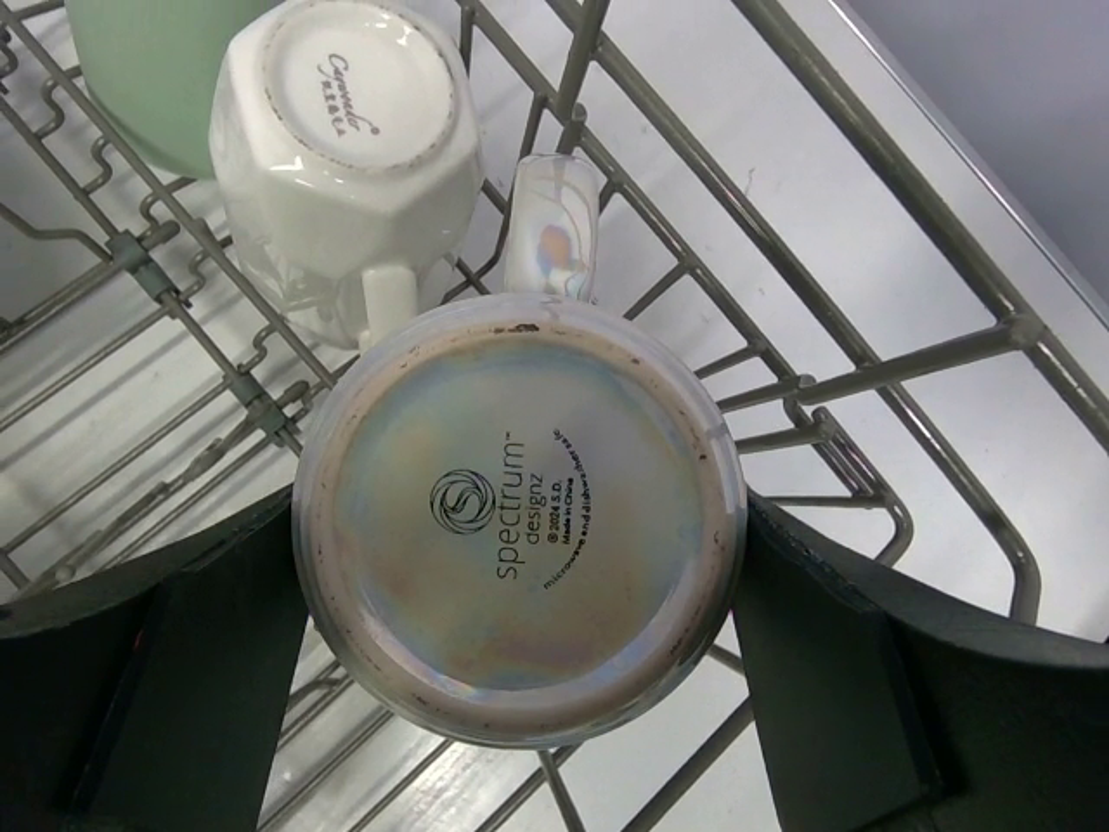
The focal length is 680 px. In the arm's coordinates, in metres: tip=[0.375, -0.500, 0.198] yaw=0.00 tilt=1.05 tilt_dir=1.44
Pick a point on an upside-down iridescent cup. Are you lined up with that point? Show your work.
Upside-down iridescent cup: pixel (520, 522)
Spot straight below the gripper: (525, 501)
Offset right in the image ≈ -0.006 m
Offset up in the image ≈ -0.005 m
Image right, in the arm's axes = (cos(yaw), sin(yaw)) = (cos(0.00), sin(0.00)) = (1.000, 0.000)
Image up, in the arm's axes = (-sin(yaw), cos(yaw)) = (0.000, 1.000)
Move = offset right * image right + offset up * image up = -0.006 * (1.000, 0.000) + (-0.005) * (0.000, 1.000) = (-0.006, -0.005) m
New position = tip + move = (0.375, -0.500) + (-0.006, -0.005) = (0.369, -0.505) m
Length of the move = sqrt((-0.006)^2 + (-0.005)^2) = 0.008 m
Lined up (within 0.02 m)? 0.008 < 0.02, so yes
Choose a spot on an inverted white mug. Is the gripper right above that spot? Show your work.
Inverted white mug: pixel (347, 130)
Spot straight below the gripper: (525, 501)
Offset right in the image ≈ -0.045 m
Offset up in the image ≈ 0.092 m
Image right, in the arm's axes = (cos(yaw), sin(yaw)) = (cos(0.00), sin(0.00)) = (1.000, 0.000)
Image up, in the arm's axes = (-sin(yaw), cos(yaw)) = (0.000, 1.000)
Move = offset right * image right + offset up * image up = -0.045 * (1.000, 0.000) + 0.092 * (0.000, 1.000) = (-0.045, 0.092) m
New position = tip + move = (0.375, -0.500) + (-0.045, 0.092) = (0.330, -0.408) m
Length of the move = sqrt((-0.045)^2 + 0.092^2) = 0.102 m
Lined up (within 0.02 m)? 0.102 >= 0.02, so no
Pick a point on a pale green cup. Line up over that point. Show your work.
Pale green cup: pixel (148, 68)
Spot straight below the gripper: (525, 501)
Offset right in the image ≈ -0.114 m
Offset up in the image ≈ 0.139 m
Image right, in the arm's axes = (cos(yaw), sin(yaw)) = (cos(0.00), sin(0.00)) = (1.000, 0.000)
Image up, in the arm's axes = (-sin(yaw), cos(yaw)) = (0.000, 1.000)
Move = offset right * image right + offset up * image up = -0.114 * (1.000, 0.000) + 0.139 * (0.000, 1.000) = (-0.114, 0.139) m
New position = tip + move = (0.375, -0.500) + (-0.114, 0.139) = (0.261, -0.361) m
Length of the move = sqrt((-0.114)^2 + 0.139^2) = 0.180 m
Already lined up (within 0.02 m)? 0.180 >= 0.02, so no
